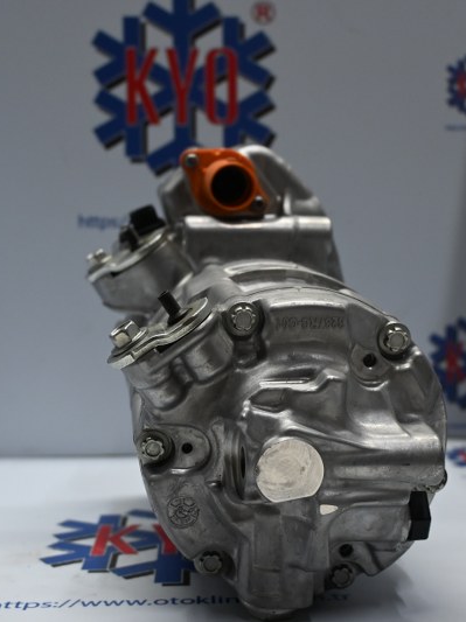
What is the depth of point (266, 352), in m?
0.39
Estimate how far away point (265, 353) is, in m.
0.39
